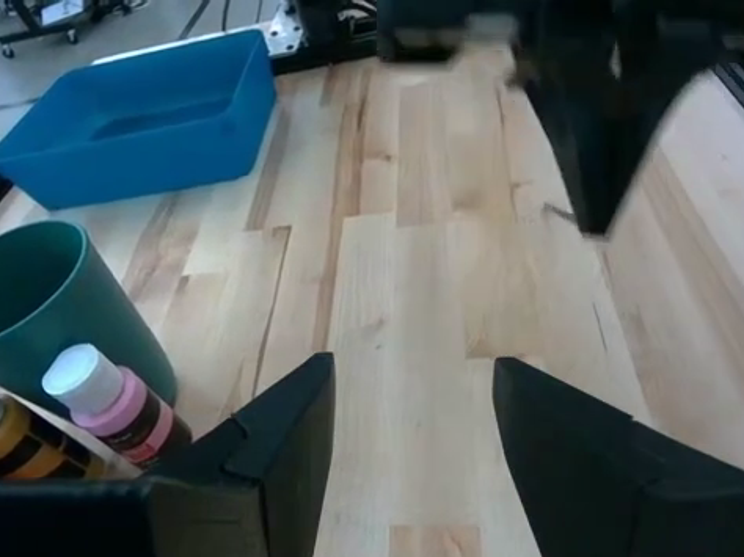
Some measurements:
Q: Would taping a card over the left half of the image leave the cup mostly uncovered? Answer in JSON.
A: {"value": "no"}
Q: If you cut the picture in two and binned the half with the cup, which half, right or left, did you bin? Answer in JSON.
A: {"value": "left"}
